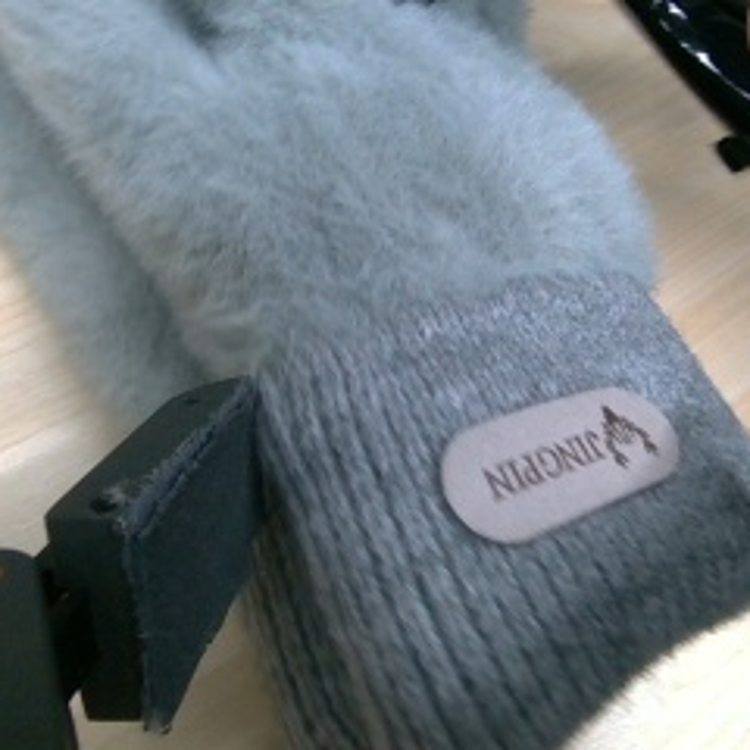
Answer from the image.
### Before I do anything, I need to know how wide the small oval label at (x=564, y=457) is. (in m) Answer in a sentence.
The width across the small oval label at (x=564, y=457) works out to 0.016 meters.

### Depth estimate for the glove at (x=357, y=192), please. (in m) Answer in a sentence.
The estimated depth of the glove at (x=357, y=192) from the camera is 0.118 meters.

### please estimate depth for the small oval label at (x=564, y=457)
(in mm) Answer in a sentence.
Along the camera's viewing axis, the small oval label at (x=564, y=457) is 93 millimeters out.

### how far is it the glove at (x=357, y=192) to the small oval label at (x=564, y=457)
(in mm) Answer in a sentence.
The glove at (x=357, y=192) and the small oval label at (x=564, y=457) sit about 59 millimeters from each other.

